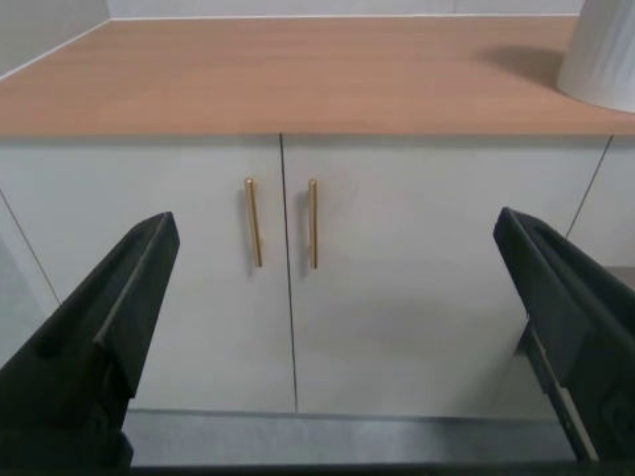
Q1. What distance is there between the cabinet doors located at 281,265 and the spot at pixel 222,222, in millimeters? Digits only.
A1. 112

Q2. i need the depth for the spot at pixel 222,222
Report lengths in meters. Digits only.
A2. 0.611

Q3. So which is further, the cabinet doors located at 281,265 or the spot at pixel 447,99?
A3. cabinet doors located at 281,265

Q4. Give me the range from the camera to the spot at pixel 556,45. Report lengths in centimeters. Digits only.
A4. 77.1

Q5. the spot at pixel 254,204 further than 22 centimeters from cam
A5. Yes

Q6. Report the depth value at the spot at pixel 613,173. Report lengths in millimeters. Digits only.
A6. 557

